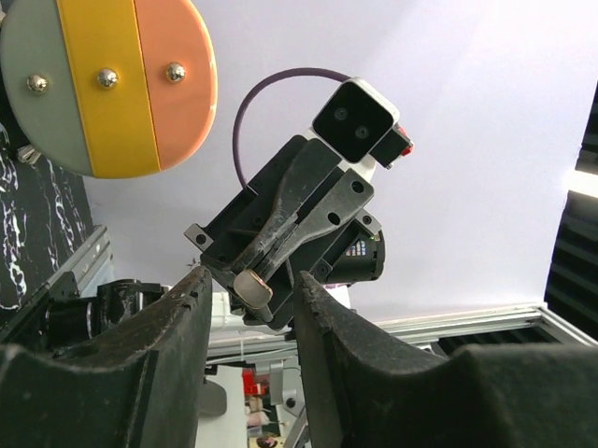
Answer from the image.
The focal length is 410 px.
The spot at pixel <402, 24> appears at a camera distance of 71.3 cm.
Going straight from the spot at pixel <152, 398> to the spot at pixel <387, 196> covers 79.1 cm.
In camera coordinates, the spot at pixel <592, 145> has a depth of 234.6 cm.
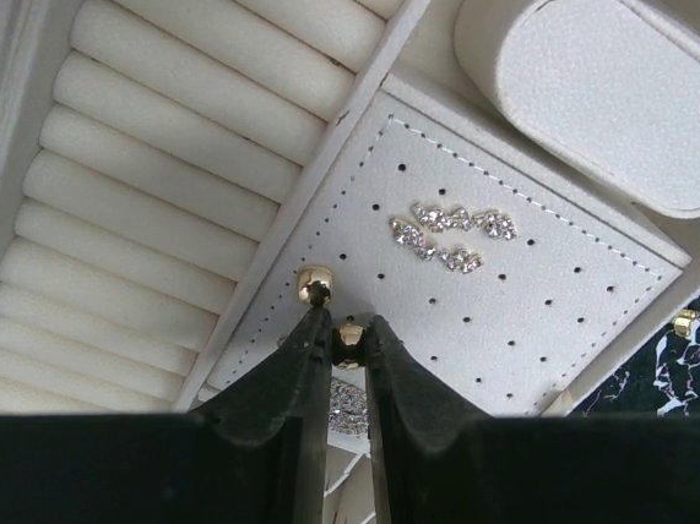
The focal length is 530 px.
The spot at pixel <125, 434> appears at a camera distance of 3.3 cm.
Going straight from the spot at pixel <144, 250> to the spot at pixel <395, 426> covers 10.0 cm.
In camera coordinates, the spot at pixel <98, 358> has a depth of 16.5 cm.
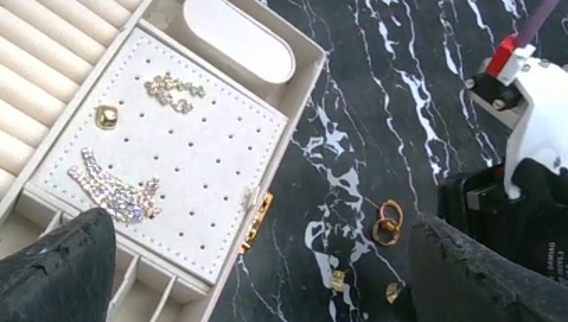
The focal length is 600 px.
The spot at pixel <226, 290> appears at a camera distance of 37.5 cm.
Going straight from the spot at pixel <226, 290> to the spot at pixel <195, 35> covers 15.8 cm.
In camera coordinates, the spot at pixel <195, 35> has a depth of 31.7 cm.
